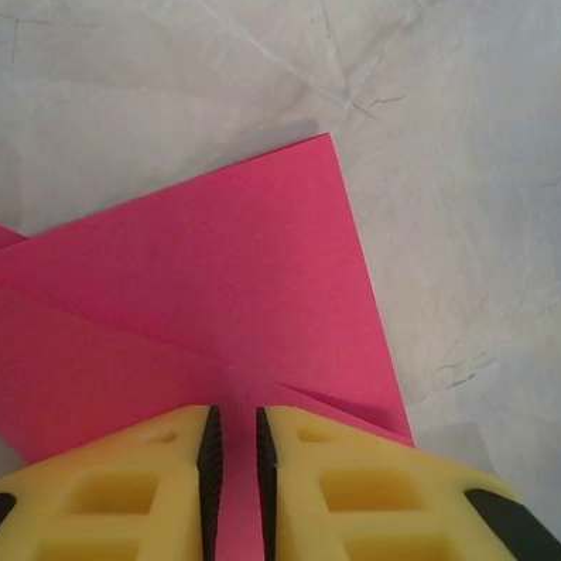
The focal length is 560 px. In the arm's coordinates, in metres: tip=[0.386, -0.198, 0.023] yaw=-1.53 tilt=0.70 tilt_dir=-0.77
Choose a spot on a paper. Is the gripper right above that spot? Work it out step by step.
Paper: pixel (198, 263)
Where the gripper would land: (232, 431)
Gap right in the image ≈ -0.008 m
Gap up in the image ≈ 0.028 m
Image right, in the arm's axes = (cos(yaw), sin(yaw)) = (cos(-1.53), sin(-1.53)) = (0.041, -0.999)
Image up, in the arm's axes = (-sin(yaw), cos(yaw)) = (0.999, 0.041)
Move = gap right × image right + gap up × image up = -0.008 × (0.041, -0.999) + 0.028 × (0.999, 0.041) = (0.028, 0.009) m
New position = tip + move = (0.386, -0.198) + (0.028, 0.009) = (0.414, -0.189) m
Length of the move = √(0.028² + 0.009²) = 0.029 m
Lined up (within 0.02 m)? 0.029 ≥ 0.02, so no
